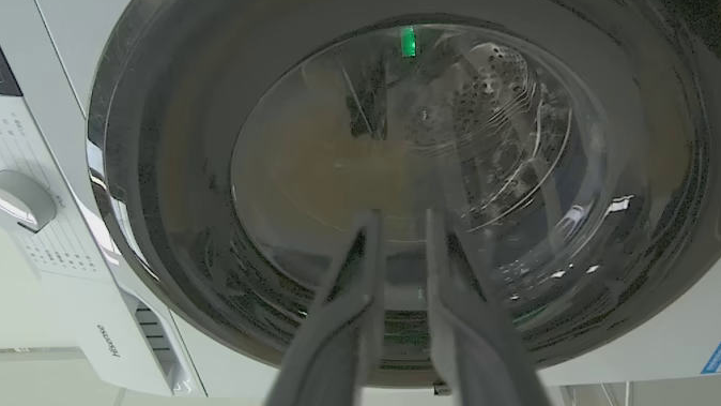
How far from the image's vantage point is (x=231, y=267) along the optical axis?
1.515 feet

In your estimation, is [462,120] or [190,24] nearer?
[190,24]

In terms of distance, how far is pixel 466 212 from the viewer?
0.478m

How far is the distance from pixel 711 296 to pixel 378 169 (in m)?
0.357

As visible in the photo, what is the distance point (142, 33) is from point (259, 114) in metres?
0.095

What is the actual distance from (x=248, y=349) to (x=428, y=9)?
0.354 metres

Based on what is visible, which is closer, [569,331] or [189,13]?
[189,13]

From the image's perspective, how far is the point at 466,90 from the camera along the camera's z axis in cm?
40.2

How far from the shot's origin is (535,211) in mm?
466

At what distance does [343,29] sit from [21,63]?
0.847 ft

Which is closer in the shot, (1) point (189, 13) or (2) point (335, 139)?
(1) point (189, 13)

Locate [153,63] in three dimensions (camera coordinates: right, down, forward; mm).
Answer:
(-127, -86, 334)

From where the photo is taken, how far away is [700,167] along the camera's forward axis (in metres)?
0.360

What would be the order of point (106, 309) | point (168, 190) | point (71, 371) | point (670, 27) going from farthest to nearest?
point (71, 371)
point (106, 309)
point (168, 190)
point (670, 27)

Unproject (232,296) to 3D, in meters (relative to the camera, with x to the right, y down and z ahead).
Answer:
(-0.111, 0.081, 0.474)

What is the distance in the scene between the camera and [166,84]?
34.3 centimetres

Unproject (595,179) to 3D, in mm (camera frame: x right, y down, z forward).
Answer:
(184, -19, 404)

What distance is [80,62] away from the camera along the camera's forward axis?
0.397 m

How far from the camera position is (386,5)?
0.996 ft

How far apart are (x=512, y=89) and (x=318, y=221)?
203 mm

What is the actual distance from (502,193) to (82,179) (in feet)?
1.180

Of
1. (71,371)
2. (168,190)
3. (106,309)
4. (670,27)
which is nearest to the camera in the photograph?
(670,27)

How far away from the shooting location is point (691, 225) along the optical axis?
1.293 feet
